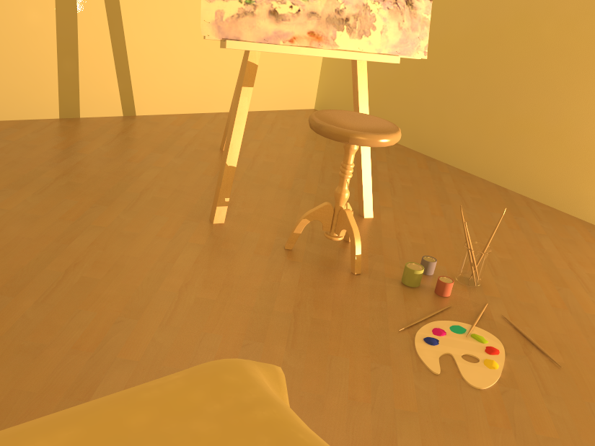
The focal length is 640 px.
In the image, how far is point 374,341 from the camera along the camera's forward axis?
6.67 feet

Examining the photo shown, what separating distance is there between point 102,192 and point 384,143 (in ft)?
4.27

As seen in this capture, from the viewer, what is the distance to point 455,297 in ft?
7.88

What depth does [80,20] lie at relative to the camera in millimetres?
3610

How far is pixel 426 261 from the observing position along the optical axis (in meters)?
2.53

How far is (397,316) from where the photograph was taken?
2204 millimetres

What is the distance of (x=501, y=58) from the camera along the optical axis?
3.74 meters

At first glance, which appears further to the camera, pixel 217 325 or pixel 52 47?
pixel 52 47

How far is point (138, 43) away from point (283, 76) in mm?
1168

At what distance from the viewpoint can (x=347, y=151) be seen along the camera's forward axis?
241cm

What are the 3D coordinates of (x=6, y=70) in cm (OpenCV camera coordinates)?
(-156, -82, 346)

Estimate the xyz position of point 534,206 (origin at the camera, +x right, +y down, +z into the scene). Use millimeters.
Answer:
(1326, -92, 3583)

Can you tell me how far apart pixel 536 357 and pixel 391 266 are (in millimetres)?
683

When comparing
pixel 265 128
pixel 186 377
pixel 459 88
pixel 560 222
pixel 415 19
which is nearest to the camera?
pixel 186 377

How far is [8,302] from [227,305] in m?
0.67

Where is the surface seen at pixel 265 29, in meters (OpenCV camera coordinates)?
(-0.12, -0.76, 2.53)

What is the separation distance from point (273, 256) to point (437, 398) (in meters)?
0.92

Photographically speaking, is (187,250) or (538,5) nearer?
(187,250)

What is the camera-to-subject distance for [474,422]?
1.73m

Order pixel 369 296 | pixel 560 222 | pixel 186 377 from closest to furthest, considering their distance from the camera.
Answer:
pixel 186 377 < pixel 369 296 < pixel 560 222

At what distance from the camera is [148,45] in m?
3.93

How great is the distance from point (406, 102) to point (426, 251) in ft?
5.95

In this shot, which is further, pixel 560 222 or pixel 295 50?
pixel 560 222
